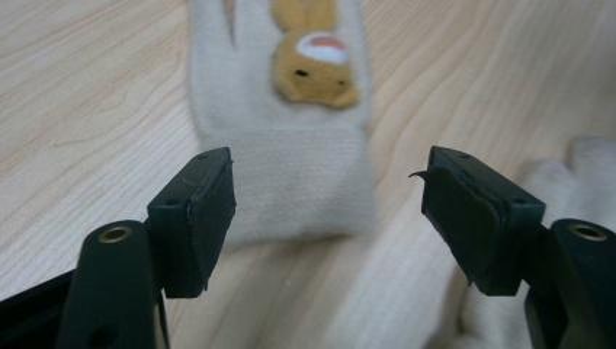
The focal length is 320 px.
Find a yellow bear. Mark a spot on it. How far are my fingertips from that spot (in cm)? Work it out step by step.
Where the fingertips would meet: at (336, 192), depth: about 11.2 cm
Yellow bear: at (313, 73), depth: about 14.4 cm
Forward = object depth - fingertip depth = 14.4 - 11.2 = 3.2 cm
Right of the fingertips: about -0.8 cm
Down from the fingertips: about -5.3 cm
Straight-line distance = sqrt(forward^2 + right^2 + down^2) = sqrt(3.2^2 + (-0.8)^2 + (-5.3)^2) = 6.2 cm
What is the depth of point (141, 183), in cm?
14.3
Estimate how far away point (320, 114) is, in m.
0.149
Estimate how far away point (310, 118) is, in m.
0.148
